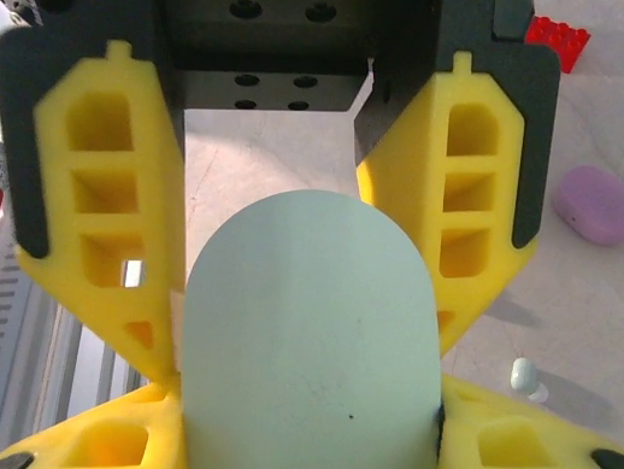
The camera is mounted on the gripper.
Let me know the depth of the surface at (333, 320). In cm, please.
7.1 centimeters.
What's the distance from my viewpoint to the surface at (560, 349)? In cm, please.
31.4 centimeters.
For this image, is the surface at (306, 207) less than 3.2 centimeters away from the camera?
No.
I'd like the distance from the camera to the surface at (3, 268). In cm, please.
38.3 centimeters.
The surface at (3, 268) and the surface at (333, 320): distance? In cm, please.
40.5 centimeters.
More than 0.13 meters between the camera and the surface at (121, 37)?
No.
